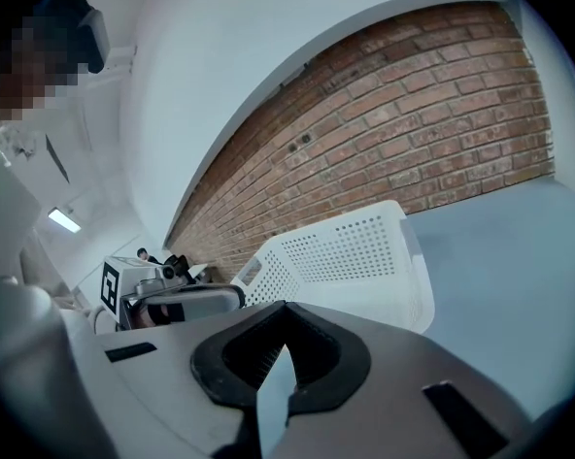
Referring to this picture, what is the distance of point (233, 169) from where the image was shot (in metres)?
0.79

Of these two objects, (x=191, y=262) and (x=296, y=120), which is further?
(x=191, y=262)

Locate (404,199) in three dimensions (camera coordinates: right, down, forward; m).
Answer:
(0.452, -0.117, 0.477)

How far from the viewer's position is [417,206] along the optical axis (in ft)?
1.52

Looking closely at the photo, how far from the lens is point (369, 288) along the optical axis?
0.35 m

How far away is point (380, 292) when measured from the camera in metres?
0.33

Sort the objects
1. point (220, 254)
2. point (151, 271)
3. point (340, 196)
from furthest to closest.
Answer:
point (220, 254)
point (340, 196)
point (151, 271)

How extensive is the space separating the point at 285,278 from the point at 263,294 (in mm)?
94

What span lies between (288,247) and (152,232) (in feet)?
12.54

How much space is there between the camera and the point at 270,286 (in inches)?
15.48

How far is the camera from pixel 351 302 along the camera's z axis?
0.36 meters

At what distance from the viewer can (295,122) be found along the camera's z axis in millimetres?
511

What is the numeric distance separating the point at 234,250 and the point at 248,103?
45.69 inches

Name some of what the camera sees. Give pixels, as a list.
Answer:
- brick wall [411, 125]

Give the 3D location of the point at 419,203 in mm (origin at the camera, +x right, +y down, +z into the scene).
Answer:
(507, -101, 453)

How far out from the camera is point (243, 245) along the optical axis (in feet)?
3.90

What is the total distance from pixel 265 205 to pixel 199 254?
168.9 cm

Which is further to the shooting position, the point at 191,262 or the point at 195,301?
the point at 191,262
